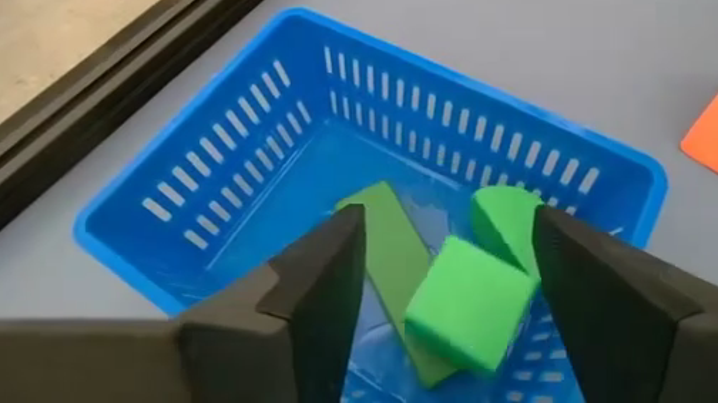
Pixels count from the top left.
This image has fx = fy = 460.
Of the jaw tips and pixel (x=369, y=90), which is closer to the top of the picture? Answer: Pixel (x=369, y=90) is nearer the top of the picture than the jaw tips.
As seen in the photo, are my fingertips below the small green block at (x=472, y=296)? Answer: No.
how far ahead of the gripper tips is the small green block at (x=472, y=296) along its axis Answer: Something like 0.021m.
